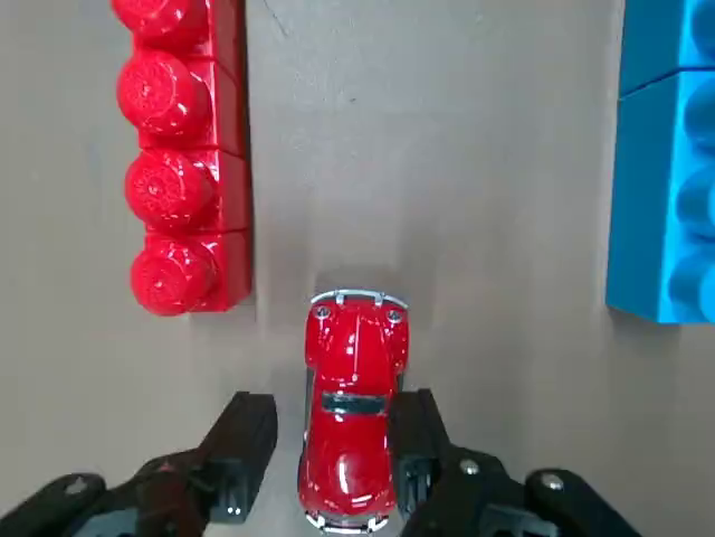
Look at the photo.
For my depth test, please say which of the surface at (x=658, y=245) and the surface at (x=296, y=369) is the farther object.
Options: the surface at (x=658, y=245) | the surface at (x=296, y=369)
=> the surface at (x=296, y=369)
How far does the camera sit from the surface at (x=400, y=192)?
Options: 19.7 centimeters | 42.7 centimeters | 92.9 centimeters | 9.1 centimeters
=> 19.7 centimeters
Can you tell how far the surface at (x=107, y=194) is from the camera?
Options: 9.6 centimeters | 19.8 centimeters
=> 19.8 centimeters
Give the depth of the surface at (x=87, y=336) relative to the camera.
Options: 33.3 centimeters | 20.6 centimeters
=> 20.6 centimeters
depth from camera for the surface at (x=611, y=125)
Options: 9.6 centimeters | 19.2 centimeters | 4.8 centimeters | 2.4 centimeters
=> 19.2 centimeters
How far is the surface at (x=256, y=303) from me, looking through this camera?
Options: 20.4 centimeters | 41.9 centimeters | 60.1 centimeters | 29.2 centimeters
=> 20.4 centimeters
